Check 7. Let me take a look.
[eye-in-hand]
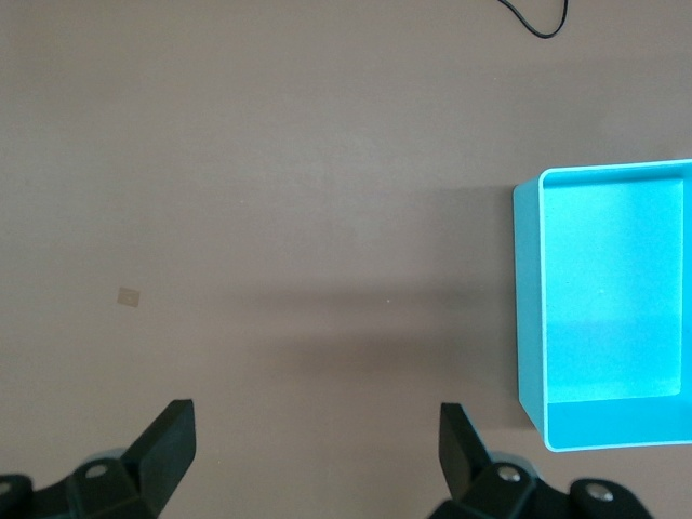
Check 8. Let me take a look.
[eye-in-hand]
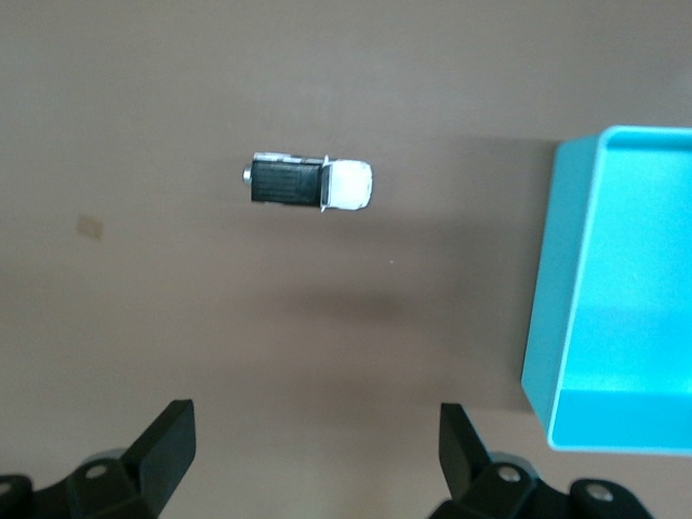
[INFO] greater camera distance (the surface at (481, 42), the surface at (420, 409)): The surface at (420, 409)
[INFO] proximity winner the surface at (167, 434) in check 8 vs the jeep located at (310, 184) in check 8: The surface at (167, 434) in check 8
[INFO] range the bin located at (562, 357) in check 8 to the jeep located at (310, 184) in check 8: 0.297 m
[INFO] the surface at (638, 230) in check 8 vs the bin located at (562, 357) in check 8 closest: The bin located at (562, 357) in check 8
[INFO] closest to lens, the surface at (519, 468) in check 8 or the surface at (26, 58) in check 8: The surface at (519, 468) in check 8
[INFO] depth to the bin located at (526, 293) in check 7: 0.513 m
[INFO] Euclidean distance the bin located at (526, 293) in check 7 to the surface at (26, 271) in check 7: 0.657 m
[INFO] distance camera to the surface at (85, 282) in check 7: 0.562 m
